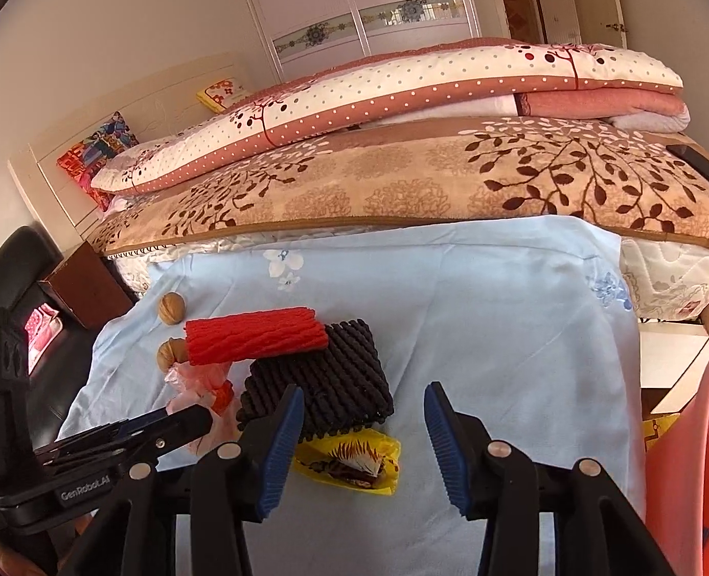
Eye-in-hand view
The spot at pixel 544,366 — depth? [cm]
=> That's 15.8 cm.
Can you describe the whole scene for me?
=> A black gripper reaches toward a surface covered with a light blue cloth, where a red ridged object, a black braided-looking item, a yellow packet and a couple of walnuts are gathered. Behind it is a bed with a brown leaf-patterned cover and a folded, polka-dotted quilt. Colorful pillows and a cabinet with sliding doors are in the background.
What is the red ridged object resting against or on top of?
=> The red ridged object is resting on the edge of a black, braided-looking item.
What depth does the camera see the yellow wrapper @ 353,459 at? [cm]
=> The yellow wrapper @ 353,459 sits about 14.0 cm away.
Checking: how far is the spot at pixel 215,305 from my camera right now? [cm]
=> 30.0 cm, roughly.
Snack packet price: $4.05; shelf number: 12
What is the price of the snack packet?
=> The snack packet costs $4.05.
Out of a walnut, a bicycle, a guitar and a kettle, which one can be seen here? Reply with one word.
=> Walnut
